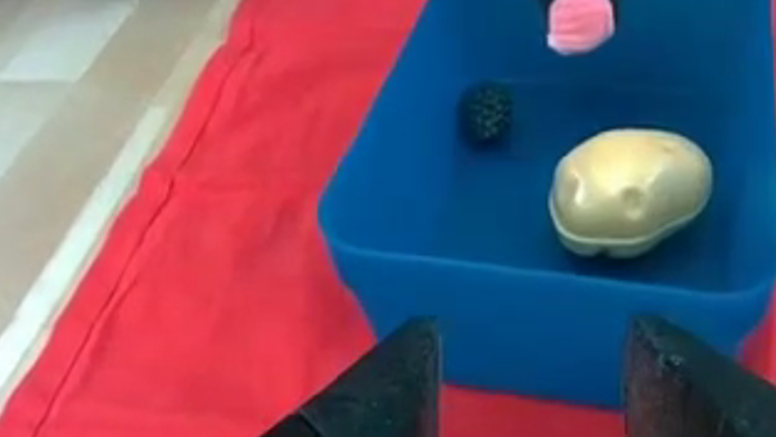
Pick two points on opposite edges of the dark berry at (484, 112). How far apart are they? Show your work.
Actual size ~ 2.7 cm
Opposite edges: (484, 83), (484, 145)
Apparent size = 145 - 83 = 62 px
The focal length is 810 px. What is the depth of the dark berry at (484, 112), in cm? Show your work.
Distance from the camera = focal length * actual size / apparent size = 810 * 2.7 / 62 = 35.3 cm
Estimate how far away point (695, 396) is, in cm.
7.9
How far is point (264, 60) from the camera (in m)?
0.403
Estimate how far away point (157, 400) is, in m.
0.256
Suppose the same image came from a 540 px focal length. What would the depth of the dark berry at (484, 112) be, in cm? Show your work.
Distance from the camera = focal length * actual size / apparent size = 540 * 2.7 / 62 = 23.5 cm
